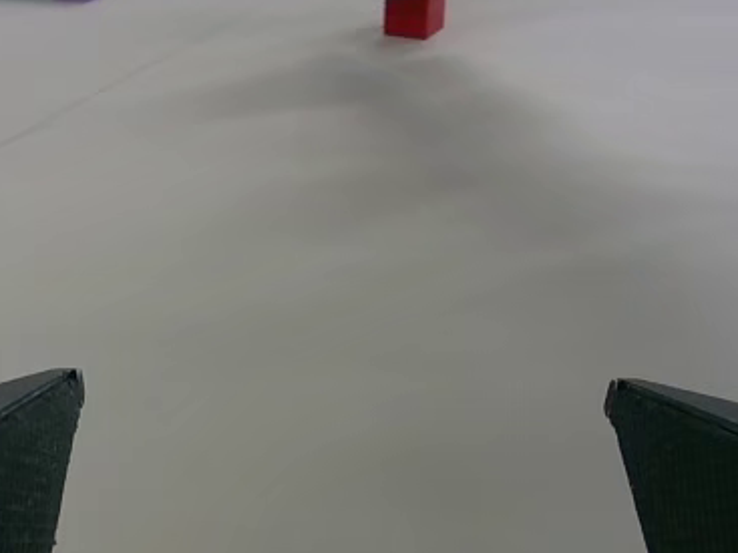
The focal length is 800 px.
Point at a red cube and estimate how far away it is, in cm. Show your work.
Location: (413, 9)
Edge pixels: (385, 9), (445, 9)
Span in the image = 445 - 385 = 60 px
Physical span: about 4.1 cm
Distance from the camera = focal length * physical span / span in the image = 800 * 4.1 / 60 = 54.7 cm
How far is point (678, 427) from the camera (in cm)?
8.6
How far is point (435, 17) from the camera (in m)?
0.55
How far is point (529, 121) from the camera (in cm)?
41.4
